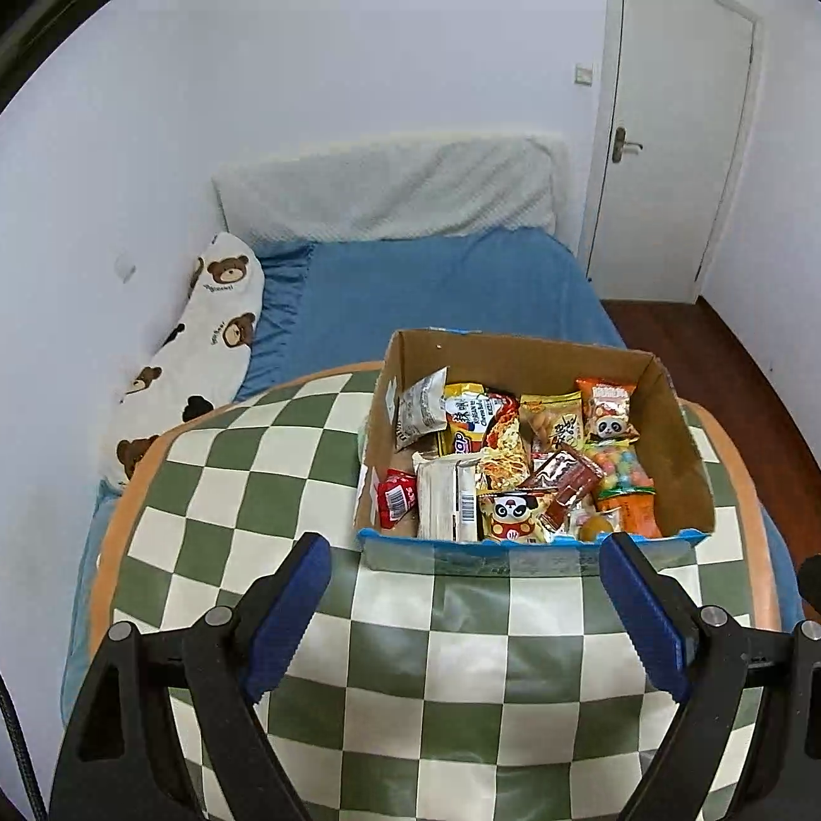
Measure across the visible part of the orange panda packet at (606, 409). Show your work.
Real span ≈ 7.8 cm
Opposite edges: (604, 381), (609, 441)
Span in pixels = √((609 - 604)² + (441 - 381)²) = 60 px
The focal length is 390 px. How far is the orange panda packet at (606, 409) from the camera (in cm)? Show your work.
Distance from the camera = focal length · real span / span in pixels = 390 · 7.8 / 60 = 50.7 cm
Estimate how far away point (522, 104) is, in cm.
120.4
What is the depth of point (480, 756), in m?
0.286
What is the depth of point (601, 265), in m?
1.915
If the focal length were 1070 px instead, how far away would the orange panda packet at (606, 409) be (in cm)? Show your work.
Distance from the camera = focal length · real span / span in pixels = 1070 · 7.8 / 60 = 139.1 cm
